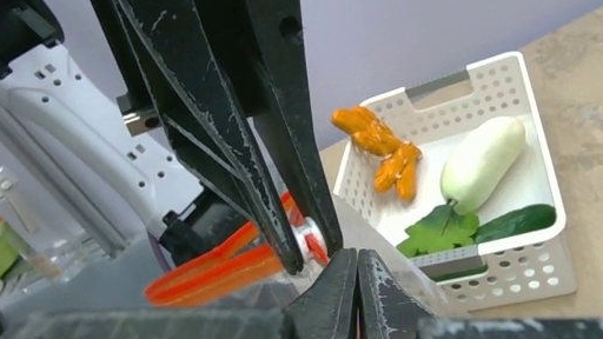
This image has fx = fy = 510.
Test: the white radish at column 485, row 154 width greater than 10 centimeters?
no

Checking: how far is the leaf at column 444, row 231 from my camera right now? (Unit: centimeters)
Roughly 46.1 centimeters.

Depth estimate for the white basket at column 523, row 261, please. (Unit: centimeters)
The white basket at column 523, row 261 sits about 37.7 centimeters away.

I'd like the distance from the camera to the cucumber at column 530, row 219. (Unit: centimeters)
About 44.4 centimeters from the camera.

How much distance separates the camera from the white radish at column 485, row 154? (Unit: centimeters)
Depth: 51.4 centimeters.

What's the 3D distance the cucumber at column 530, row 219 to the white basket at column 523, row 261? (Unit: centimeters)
About 7.4 centimeters, straight-line.

